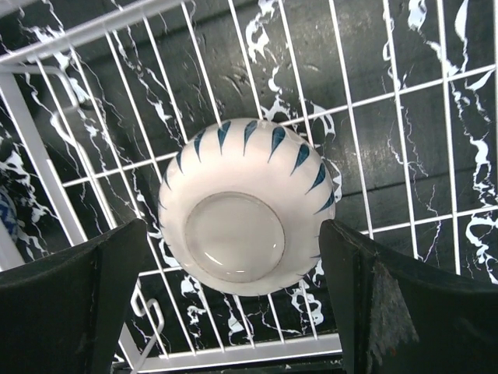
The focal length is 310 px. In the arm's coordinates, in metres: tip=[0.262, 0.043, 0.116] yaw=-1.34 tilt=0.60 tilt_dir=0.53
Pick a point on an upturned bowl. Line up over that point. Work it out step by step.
Upturned bowl: at (245, 206)
Where the gripper would land: (234, 221)
Gap right in the image ≈ 0.006 m
Gap up in the image ≈ 0.008 m
Image right, in the arm's axes = (cos(yaw), sin(yaw)) = (cos(-1.34), sin(-1.34)) = (0.229, -0.973)
Image up, in the arm's axes = (-sin(yaw), cos(yaw)) = (0.973, 0.229)
Move = gap right × image right + gap up × image up = 0.006 × (0.229, -0.973) + 0.008 × (0.973, 0.229) = (0.009, -0.004) m
Target = tip + move = (0.262, 0.043) + (0.009, -0.004) = (0.271, 0.039) m
Length of the move = √(0.009² + (-0.004)²) = 0.010 m
Lined up already (within 0.02 m)? 0.010 < 0.02, so yes
